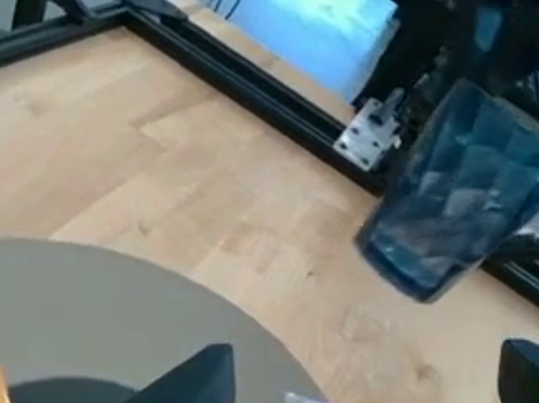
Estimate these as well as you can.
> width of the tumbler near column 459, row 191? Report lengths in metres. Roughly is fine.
0.07 metres
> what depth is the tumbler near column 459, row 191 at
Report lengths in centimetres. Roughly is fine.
35 centimetres
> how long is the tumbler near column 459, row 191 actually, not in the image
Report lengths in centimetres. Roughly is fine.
12 centimetres
